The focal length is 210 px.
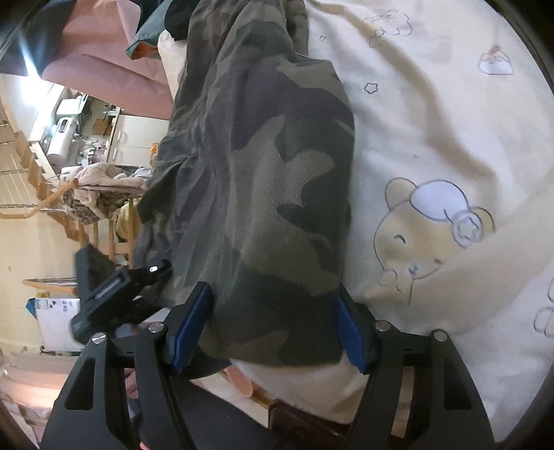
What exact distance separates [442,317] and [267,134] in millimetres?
135

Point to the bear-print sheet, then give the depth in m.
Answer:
(432, 138), 0.075 m

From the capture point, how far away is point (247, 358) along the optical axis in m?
0.110

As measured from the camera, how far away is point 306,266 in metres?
0.102

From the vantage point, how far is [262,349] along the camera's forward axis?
0.107 metres

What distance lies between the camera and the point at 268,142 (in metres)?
0.115

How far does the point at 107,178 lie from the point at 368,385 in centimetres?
158.3

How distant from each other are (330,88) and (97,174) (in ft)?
4.954

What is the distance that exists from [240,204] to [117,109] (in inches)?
119.46

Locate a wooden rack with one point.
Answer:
[57,194]

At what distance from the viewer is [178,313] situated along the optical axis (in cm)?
9.0

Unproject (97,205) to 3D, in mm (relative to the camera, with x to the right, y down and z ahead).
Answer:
(-1225, -179, 1148)

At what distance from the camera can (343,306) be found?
9.5cm

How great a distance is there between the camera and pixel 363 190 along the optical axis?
108 mm

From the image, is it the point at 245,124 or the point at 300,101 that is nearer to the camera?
the point at 300,101

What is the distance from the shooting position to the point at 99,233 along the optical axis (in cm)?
162.4

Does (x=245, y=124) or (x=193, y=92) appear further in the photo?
(x=193, y=92)

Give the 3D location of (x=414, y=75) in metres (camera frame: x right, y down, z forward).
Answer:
(0.083, -0.088, 0.076)

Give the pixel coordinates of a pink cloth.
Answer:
(103, 62)

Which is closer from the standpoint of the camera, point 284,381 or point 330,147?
point 330,147
